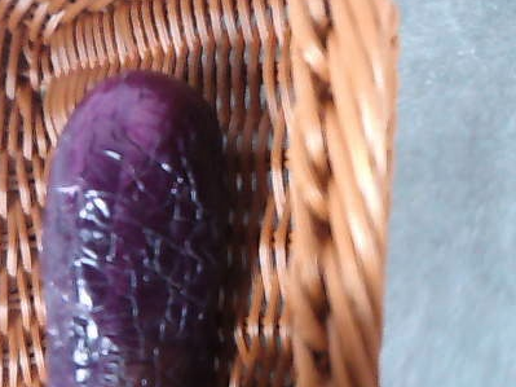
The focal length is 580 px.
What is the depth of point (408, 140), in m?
0.20
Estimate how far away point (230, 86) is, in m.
0.18
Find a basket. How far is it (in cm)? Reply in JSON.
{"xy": [44, 22], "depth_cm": 21.8}
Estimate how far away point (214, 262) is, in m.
0.17
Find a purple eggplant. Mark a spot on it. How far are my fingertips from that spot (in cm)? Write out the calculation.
Where the fingertips would meet: pixel (340, 385), depth ≈ 13.4 cm
Purple eggplant: pixel (137, 197), depth ≈ 15.4 cm
Forward = object depth - fingertip depth = 15.4 - 13.4 = 2.0 cm
Right of the fingertips ≈ -5.4 cm
Down from the fingertips ≈ -4.6 cm
Total distance = √(forward² + right² + down²) = √(2.0² + (-5.4)² + (-4.6)²) = 7.4 cm
